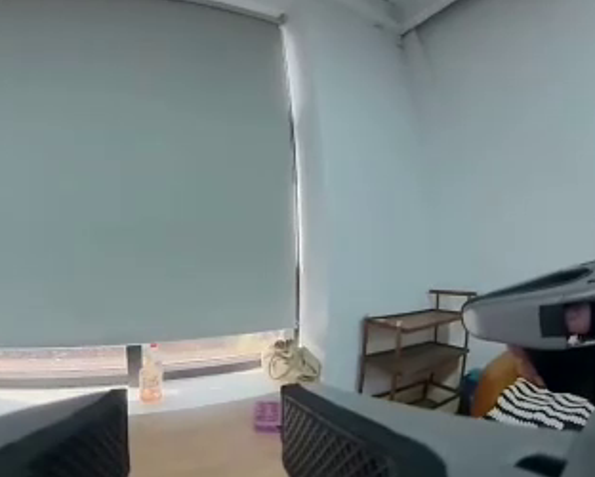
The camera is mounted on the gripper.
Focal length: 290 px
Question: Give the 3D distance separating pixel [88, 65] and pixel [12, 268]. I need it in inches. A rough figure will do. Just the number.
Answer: 41

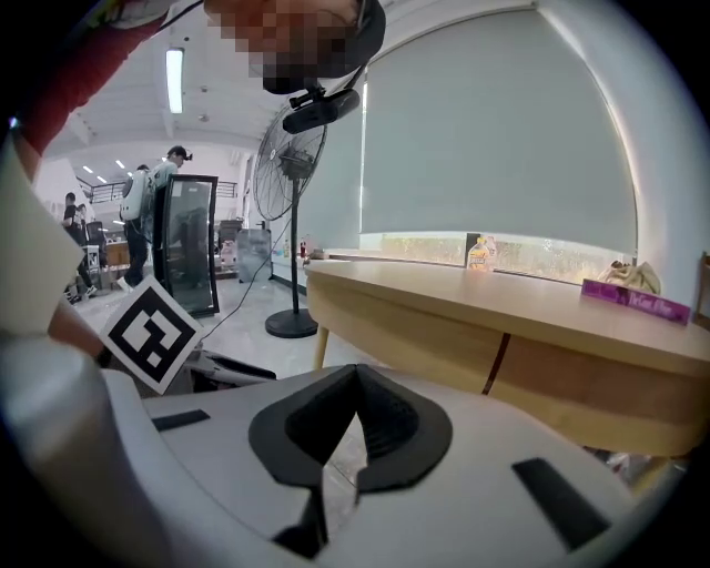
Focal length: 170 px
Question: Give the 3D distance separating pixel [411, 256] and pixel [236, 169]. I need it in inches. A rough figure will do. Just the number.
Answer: 337

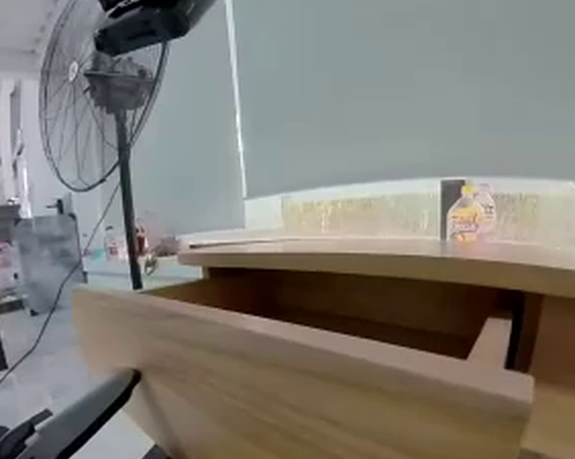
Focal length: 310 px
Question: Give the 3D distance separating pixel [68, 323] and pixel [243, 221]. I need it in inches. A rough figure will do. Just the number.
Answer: 56

